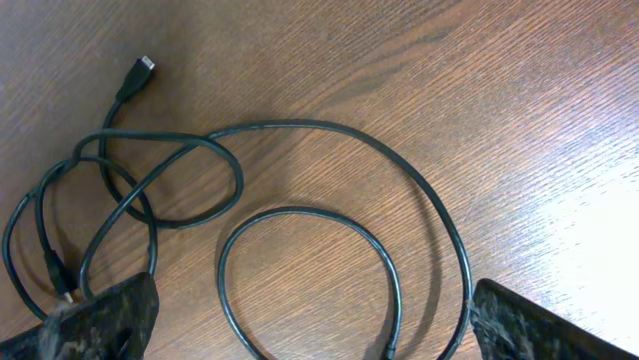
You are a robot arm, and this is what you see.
Prompt: the depth at pixel (354, 162) in inches? No need to be exact.
Response: 9 inches

Prompt: Could you estimate how far pixel (438, 341) is from the camera in inches? No need to be exact.
Response: 9 inches

Prompt: Find the distance between pixel (456, 188) and the camera. I need it in inches. No need to be exact.
Response: 8 inches

Prompt: Find the distance between pixel (213, 224) and the camera. I need it in inches. No need to be exact.
Response: 10 inches

Prompt: Of pixel (82, 337) and pixel (45, 189), which is a longer way from the camera?
Response: pixel (45, 189)

